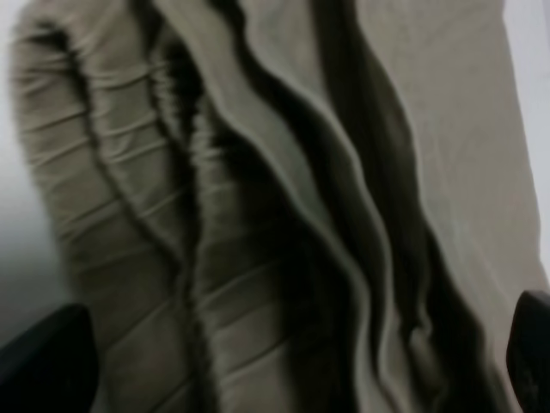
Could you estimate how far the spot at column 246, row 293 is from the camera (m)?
0.123 m
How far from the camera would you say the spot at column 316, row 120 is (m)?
0.111 m
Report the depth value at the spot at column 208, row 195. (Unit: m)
0.114 m
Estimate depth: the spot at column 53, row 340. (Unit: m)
0.106 m
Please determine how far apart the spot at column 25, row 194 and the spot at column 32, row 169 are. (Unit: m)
0.006 m
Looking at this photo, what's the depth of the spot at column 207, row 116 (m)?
0.108 m
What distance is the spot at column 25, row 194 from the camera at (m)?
0.105 m
